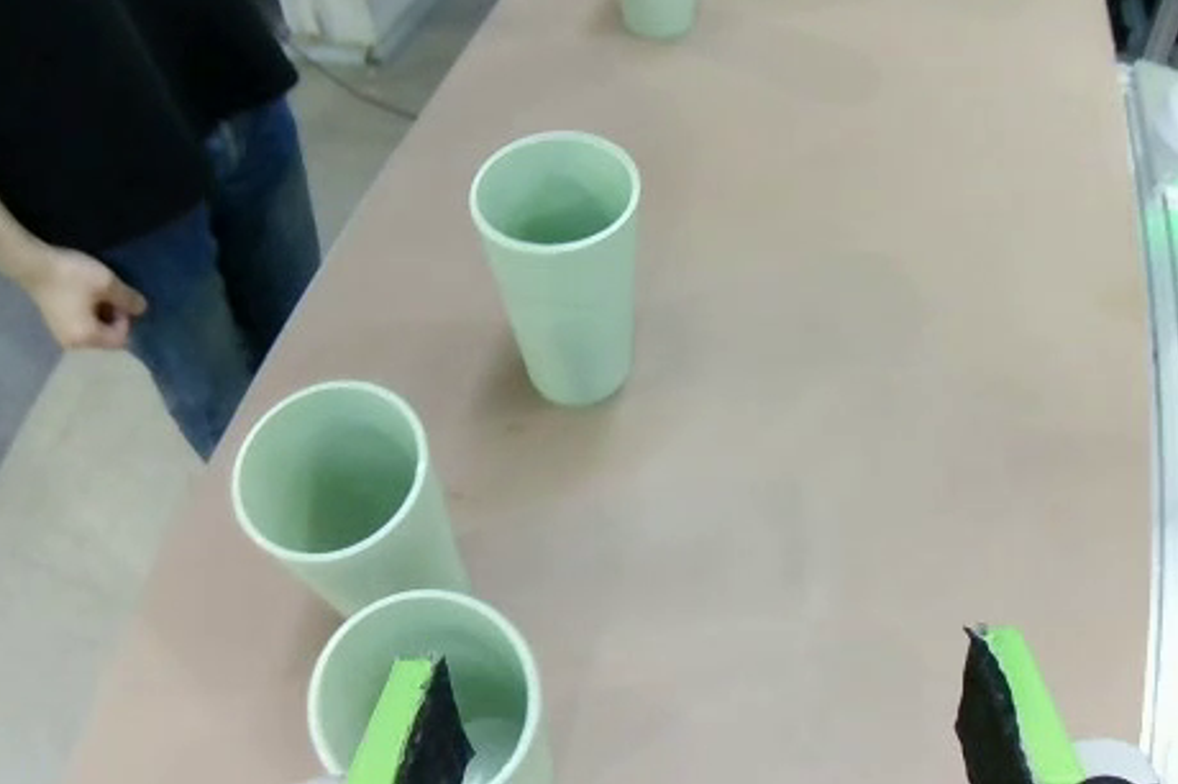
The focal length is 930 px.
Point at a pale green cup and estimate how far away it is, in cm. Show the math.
Position in the image: (551, 196)
Opposite edges: (490, 265), (633, 271)
Size in pixels = √((633 - 490)² + (271 - 265)²) = 143 px
Actual size ≈ 7.7 cm
Depth = focal length × actual size / size in pixels = 930 × 7.7 / 143 = 50.1 cm
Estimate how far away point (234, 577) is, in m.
0.522
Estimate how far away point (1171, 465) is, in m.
0.712
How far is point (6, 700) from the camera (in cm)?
132.6
